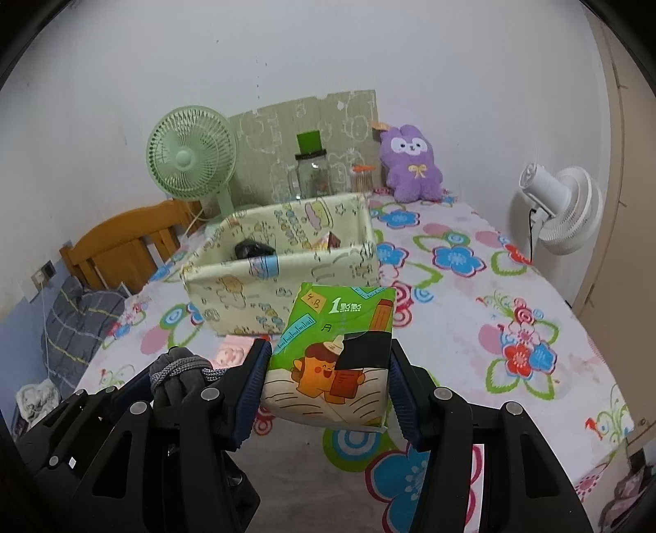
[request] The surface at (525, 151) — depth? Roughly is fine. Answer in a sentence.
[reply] Its depth is about 55 cm.
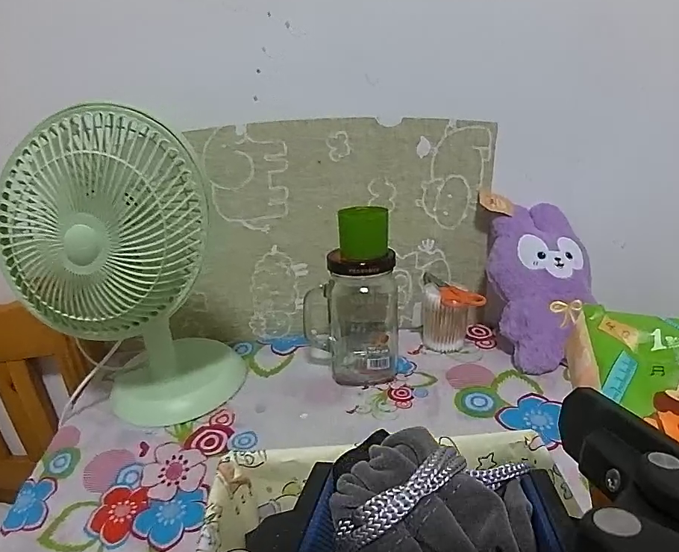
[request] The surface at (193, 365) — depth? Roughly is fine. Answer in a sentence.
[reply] Its depth is about 53 cm.
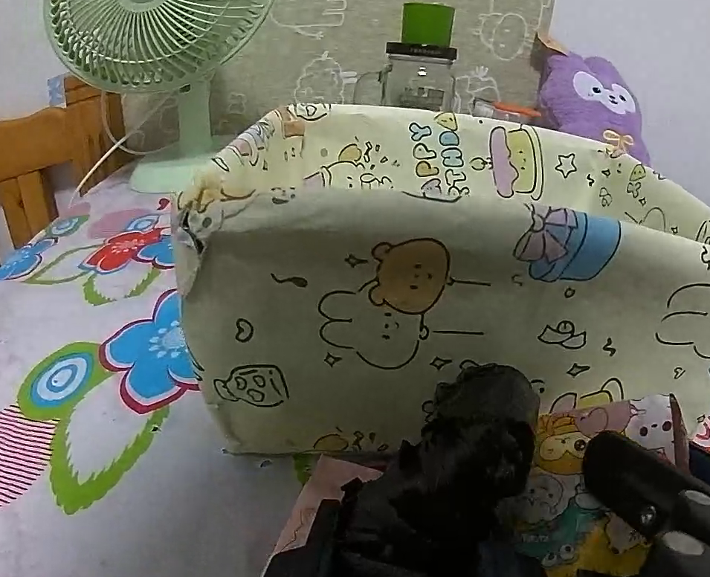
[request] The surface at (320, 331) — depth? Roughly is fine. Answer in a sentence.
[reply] Its depth is about 13 cm.
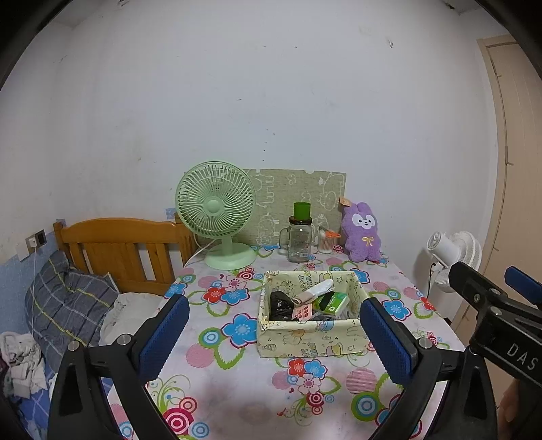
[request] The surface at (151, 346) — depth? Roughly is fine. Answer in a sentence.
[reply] Its depth is about 6 cm.
